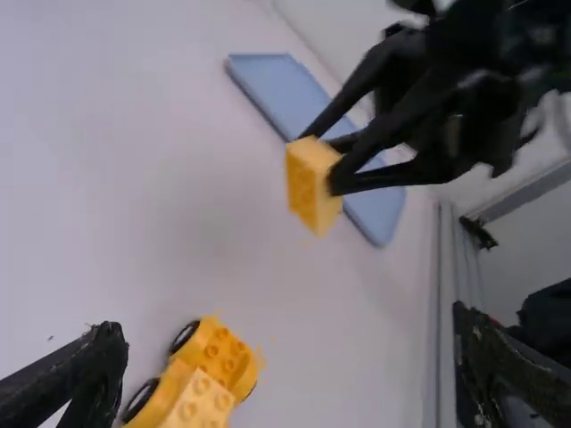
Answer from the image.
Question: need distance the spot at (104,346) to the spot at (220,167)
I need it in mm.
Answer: Roughly 319 mm.

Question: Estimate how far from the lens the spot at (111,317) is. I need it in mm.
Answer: Close to 228 mm.

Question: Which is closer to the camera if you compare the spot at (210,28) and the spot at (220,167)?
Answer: The spot at (220,167) is the nearer one.

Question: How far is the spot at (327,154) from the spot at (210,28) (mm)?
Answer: My estimate is 485 mm.

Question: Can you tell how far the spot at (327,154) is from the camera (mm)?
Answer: It's about 193 mm away.

